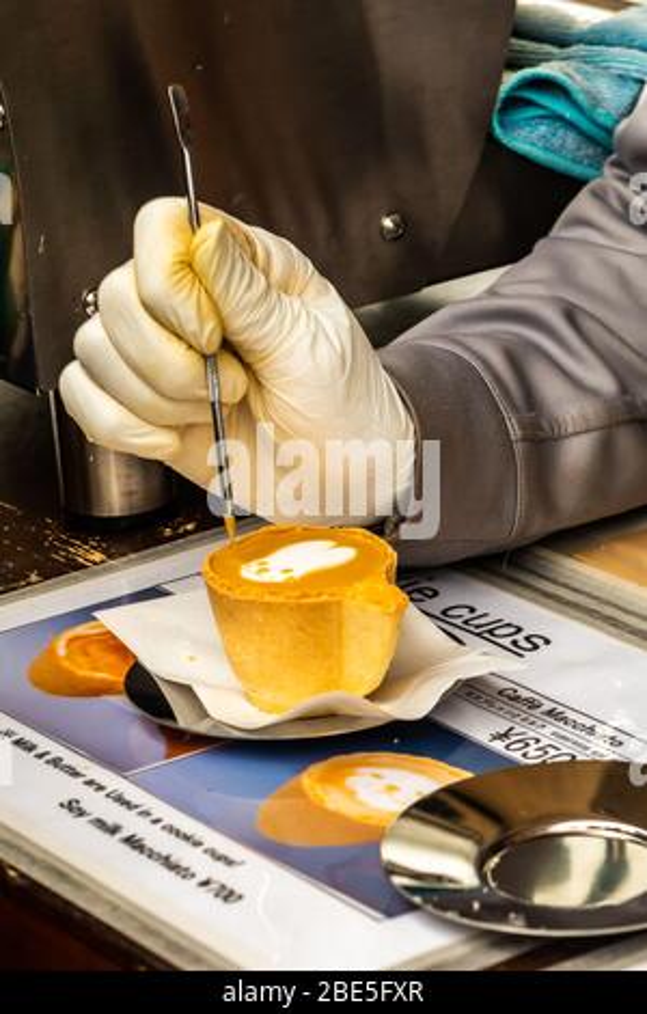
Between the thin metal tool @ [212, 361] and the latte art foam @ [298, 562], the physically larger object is the thin metal tool.
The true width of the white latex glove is 83 mm.
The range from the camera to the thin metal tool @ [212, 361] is 1031 mm.
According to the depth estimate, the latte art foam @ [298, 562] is 1008 mm from the camera.
